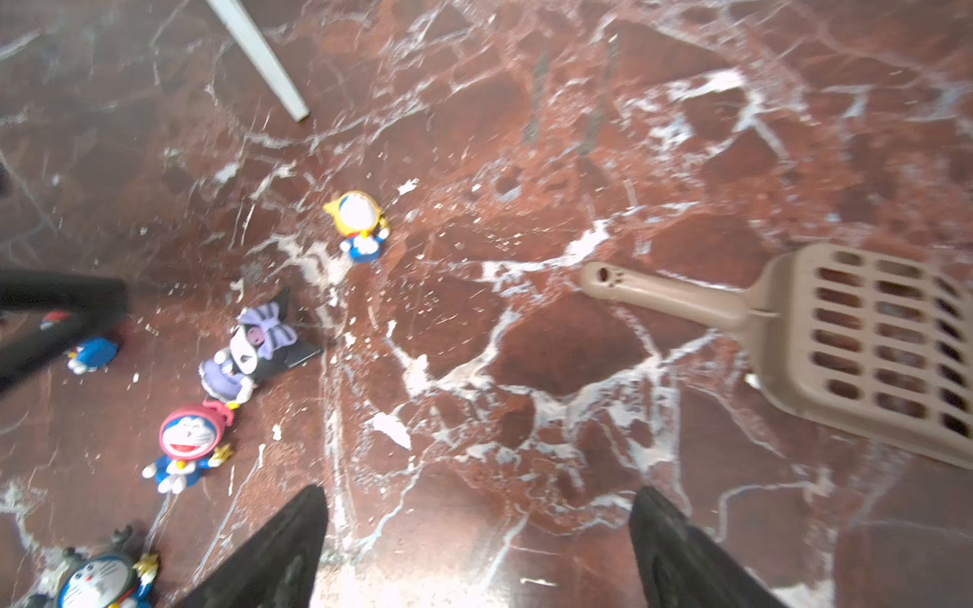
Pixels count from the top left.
Using screen coordinates where y increases downward, is the dy needed to move a cursor from the yellow toy to the purple-and-black figurine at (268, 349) positive or negative?
positive

Measuring in pixels up from the bottom edge of the photo, is the yellow toy at a lesser height than the purple-and-black figurine?
no

